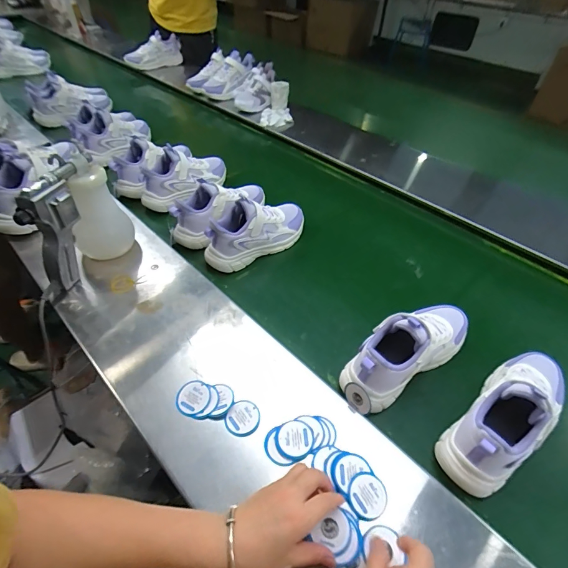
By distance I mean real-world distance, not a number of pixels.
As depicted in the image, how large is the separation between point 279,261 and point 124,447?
21.58 inches

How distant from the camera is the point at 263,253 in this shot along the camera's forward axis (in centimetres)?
74.8

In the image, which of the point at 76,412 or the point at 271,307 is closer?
the point at 271,307

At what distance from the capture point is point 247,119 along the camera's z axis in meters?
1.218

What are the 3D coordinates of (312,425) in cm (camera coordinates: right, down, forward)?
(3.9, 19.2, 47.7)

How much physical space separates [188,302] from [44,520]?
36.6 cm

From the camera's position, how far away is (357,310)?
654 millimetres

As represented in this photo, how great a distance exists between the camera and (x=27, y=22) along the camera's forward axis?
183.0 centimetres

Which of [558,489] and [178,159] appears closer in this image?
[558,489]

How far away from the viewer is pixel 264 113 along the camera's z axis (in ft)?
3.893

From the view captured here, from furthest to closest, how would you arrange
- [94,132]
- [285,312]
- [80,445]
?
[94,132] → [80,445] → [285,312]

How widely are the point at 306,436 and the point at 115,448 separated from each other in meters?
0.552

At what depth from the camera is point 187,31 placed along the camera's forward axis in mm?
1491

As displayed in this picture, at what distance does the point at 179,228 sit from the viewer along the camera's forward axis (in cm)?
73.8

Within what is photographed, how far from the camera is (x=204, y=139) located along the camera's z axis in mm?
1373

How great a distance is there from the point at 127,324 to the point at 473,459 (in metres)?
0.543

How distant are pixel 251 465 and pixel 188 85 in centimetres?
131.9

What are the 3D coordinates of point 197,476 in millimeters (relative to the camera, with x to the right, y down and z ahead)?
(-106, 235, 428)

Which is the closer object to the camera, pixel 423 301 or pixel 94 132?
pixel 423 301

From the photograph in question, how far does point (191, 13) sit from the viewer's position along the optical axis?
1.424 meters

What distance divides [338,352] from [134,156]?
2.215 ft

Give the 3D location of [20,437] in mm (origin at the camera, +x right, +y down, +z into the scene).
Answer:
(-558, 326, 744)

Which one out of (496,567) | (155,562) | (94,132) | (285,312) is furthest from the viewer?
(94,132)
